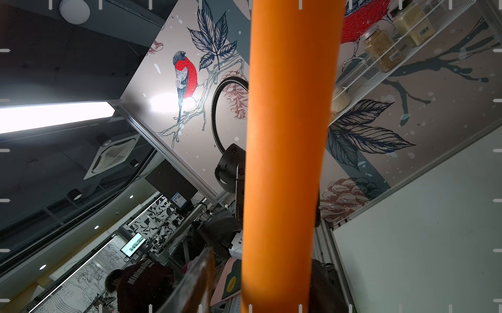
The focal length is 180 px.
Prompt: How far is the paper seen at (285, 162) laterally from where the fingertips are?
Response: 1.0 cm right

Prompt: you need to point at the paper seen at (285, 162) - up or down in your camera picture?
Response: up

